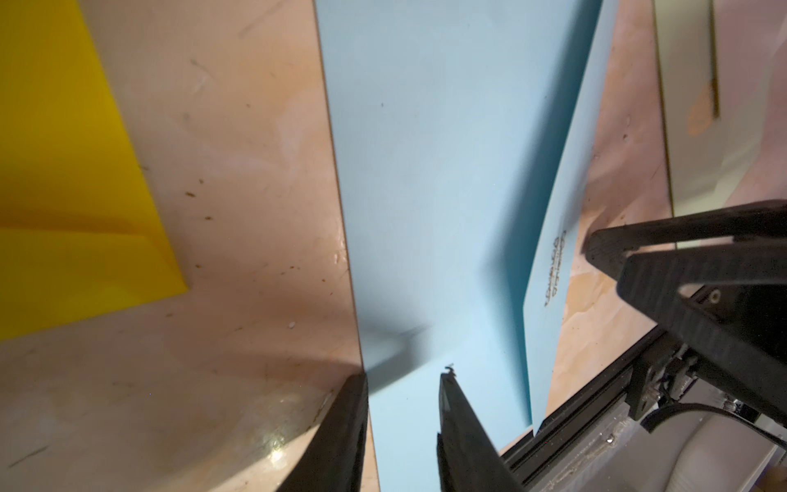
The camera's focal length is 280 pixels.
**Question:** How does the arm need to move the fingertips, in the gripper frame, to reach the bright yellow paper envelope?
**Answer:** Left by 0.061 m, up by 0.059 m and back by 0.016 m.

